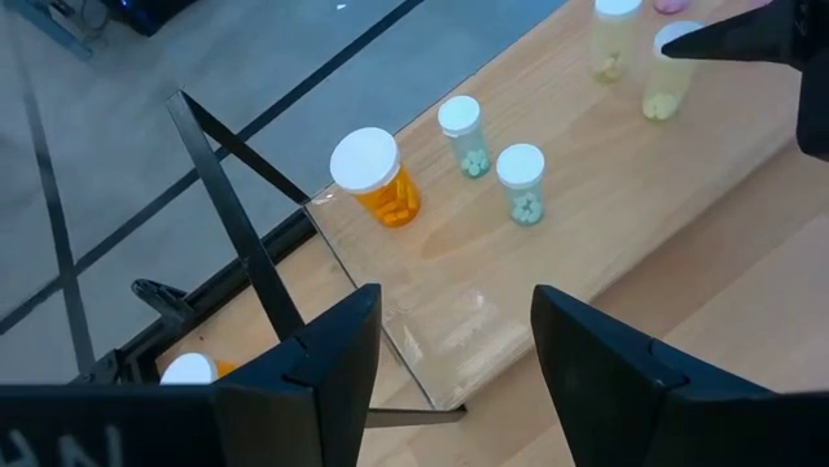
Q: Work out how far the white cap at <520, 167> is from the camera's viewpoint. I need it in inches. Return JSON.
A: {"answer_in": 9.2}
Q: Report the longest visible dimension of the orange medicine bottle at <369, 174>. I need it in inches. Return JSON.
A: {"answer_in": 3.0}
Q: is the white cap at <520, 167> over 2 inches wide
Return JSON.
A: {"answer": false}
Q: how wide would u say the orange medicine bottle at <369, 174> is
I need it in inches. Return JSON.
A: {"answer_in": 1.5}
